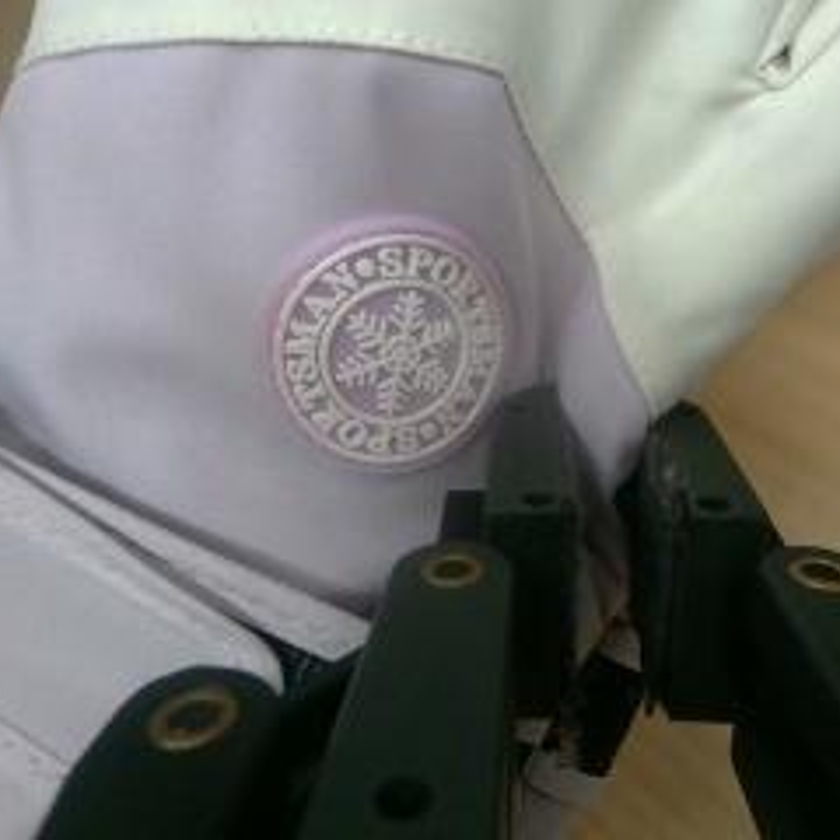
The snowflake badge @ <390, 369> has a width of 2.6 centimetres.
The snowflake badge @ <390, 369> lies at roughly 8.6 centimetres from the camera.
